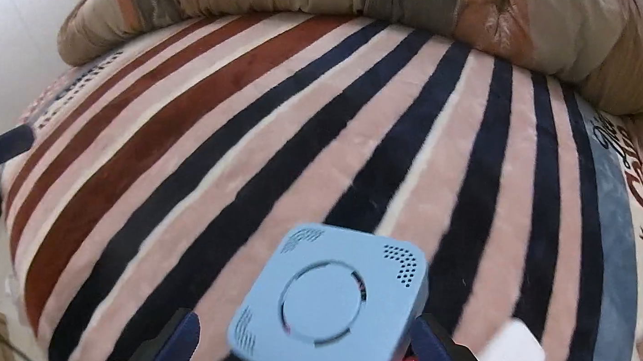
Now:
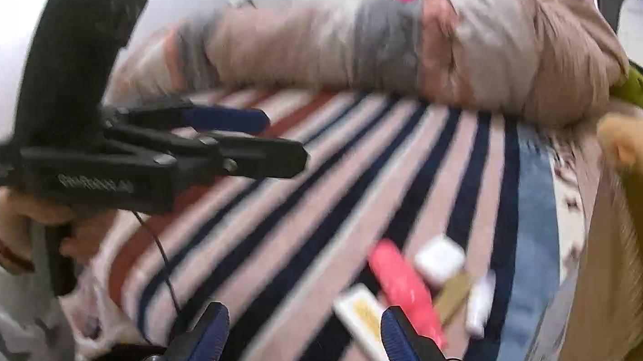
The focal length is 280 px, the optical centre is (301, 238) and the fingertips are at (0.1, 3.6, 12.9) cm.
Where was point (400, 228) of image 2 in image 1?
[453, 288]
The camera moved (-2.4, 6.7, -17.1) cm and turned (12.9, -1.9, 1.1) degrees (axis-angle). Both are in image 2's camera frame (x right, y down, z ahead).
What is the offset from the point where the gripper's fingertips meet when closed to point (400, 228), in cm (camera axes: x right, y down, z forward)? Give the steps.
In image 1: (453, 288)
Lens distortion: large, but it has little effect on this depth
Corrected for the turn = (453, 288) rotated by (-12.9, 1.9, -1.1) degrees = (478, 355)
Shift in y = 355 - 228 = 127 px
Pixels from centre = 355 - 238 = 117 px
Depth = (focal length × move down - pixels from centre × move ahead) / shift = (280 × 6.7 - 117 × (-17.1)) / 127 = (1876 - (-2000.7)) / 127 = 3876.7 / 127 = 30.5 cm
Right of the camera ≈ 11.4 cm
Down from the camera ≈ -1.0 cm
From the fingertips = (right, down, depth) - fingertips = (11.4, -1.0, 30.5) - (0.1, 3.6, 12.9) = (11.3, -4.6, 17.6) cm
Between the fingers? no
